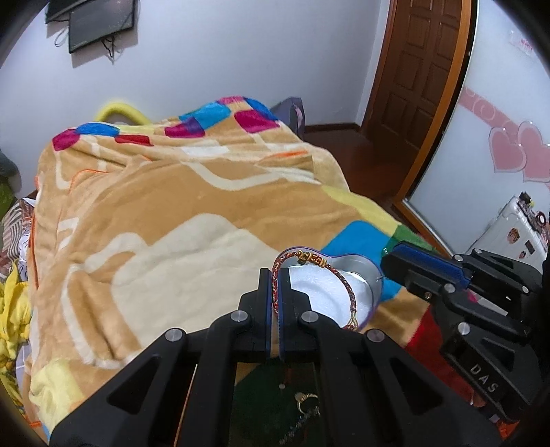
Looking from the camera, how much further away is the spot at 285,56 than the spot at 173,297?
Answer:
935 millimeters.
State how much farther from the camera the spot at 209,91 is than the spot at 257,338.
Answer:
1017 millimeters.
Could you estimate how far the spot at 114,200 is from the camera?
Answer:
217 millimeters.
